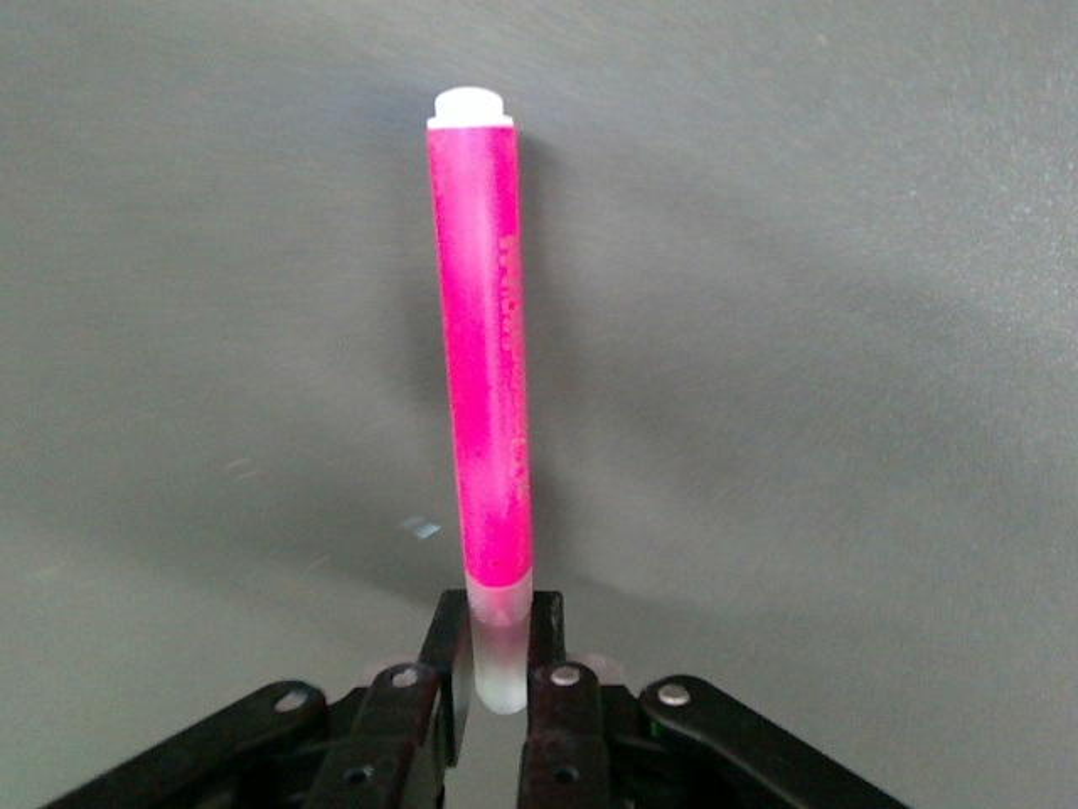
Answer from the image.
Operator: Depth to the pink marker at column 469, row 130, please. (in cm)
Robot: 11.2
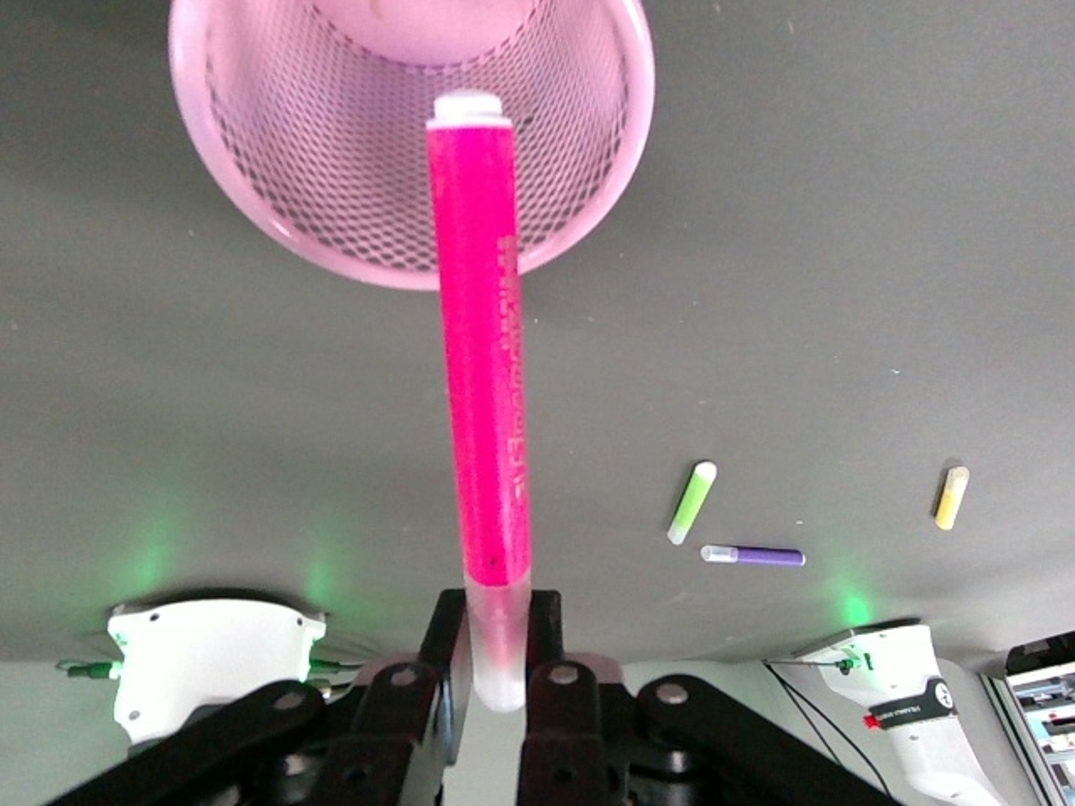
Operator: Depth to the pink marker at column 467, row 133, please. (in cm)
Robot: 11.2
